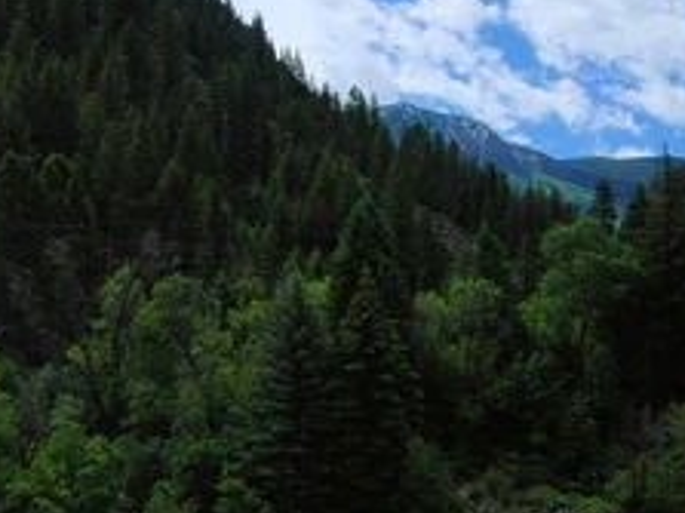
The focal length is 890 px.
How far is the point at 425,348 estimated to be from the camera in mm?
52996

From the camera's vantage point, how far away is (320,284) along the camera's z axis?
61.4 metres

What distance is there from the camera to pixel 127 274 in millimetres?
56505

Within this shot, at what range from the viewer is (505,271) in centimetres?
7044

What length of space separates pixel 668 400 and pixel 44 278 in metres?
46.4

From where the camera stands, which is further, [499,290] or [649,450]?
[499,290]

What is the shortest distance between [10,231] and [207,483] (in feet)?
119

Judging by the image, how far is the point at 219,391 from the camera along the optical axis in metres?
47.1

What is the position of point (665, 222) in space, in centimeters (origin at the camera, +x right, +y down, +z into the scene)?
(2174, -219, 5772)

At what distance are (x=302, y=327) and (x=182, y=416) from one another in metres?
9.33

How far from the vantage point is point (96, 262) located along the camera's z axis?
74.5 m

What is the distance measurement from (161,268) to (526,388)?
1503 inches

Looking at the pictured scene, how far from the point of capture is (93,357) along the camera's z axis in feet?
176

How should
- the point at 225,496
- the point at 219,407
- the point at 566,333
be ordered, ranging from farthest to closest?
the point at 566,333 > the point at 219,407 > the point at 225,496

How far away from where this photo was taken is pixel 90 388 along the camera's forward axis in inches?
2015

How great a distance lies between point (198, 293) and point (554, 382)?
23.1 metres

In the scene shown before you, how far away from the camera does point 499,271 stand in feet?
235

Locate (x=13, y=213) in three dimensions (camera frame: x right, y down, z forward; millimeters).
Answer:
(-24531, -3025, 70525)

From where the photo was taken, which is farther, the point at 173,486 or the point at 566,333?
the point at 566,333

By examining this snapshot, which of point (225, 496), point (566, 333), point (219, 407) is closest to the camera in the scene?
point (225, 496)

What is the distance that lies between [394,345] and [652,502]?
15.3 m

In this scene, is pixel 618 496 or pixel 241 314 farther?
pixel 241 314

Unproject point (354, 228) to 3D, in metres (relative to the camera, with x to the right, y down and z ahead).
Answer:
(1.07, -1.80, 62.79)
